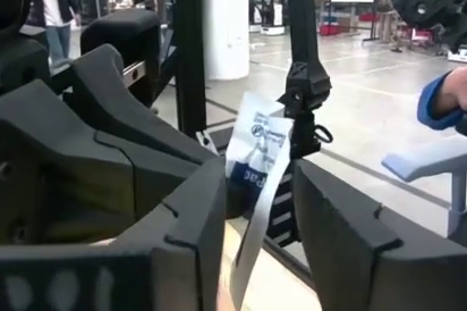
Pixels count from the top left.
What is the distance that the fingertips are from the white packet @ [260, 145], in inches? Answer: 0.3
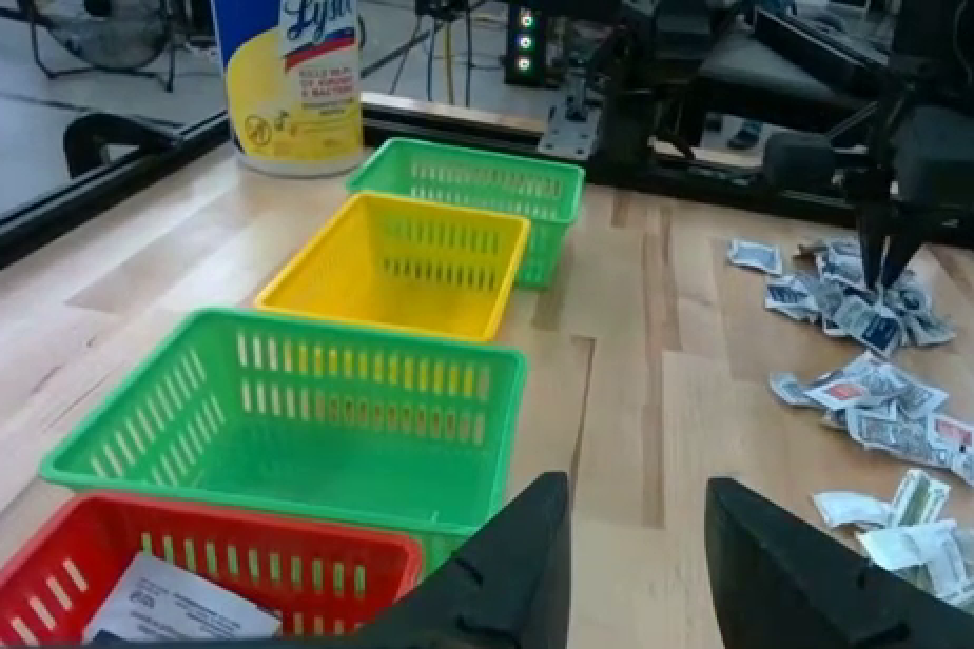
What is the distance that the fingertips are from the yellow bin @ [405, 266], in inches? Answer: 15.0
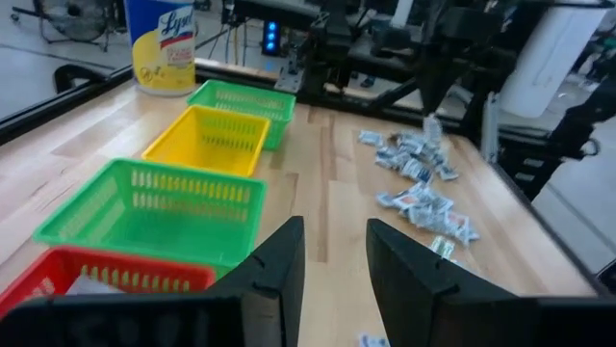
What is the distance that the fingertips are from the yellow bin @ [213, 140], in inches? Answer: 15.1
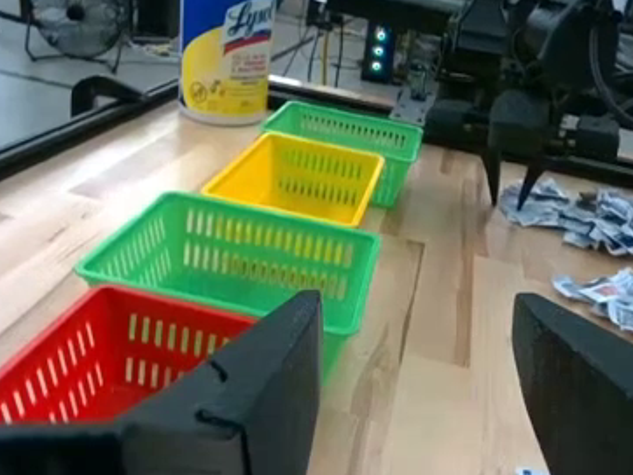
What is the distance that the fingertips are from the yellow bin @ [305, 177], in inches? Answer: 15.7
